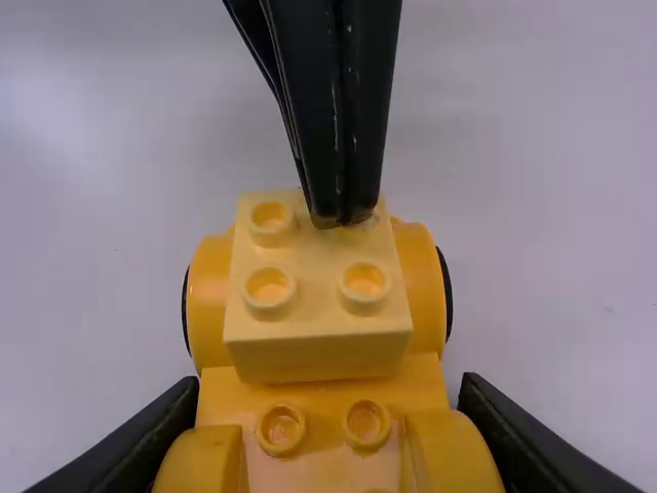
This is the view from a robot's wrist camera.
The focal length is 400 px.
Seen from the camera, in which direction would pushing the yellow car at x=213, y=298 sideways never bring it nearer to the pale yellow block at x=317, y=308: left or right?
left

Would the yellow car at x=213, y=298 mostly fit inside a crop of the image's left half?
yes

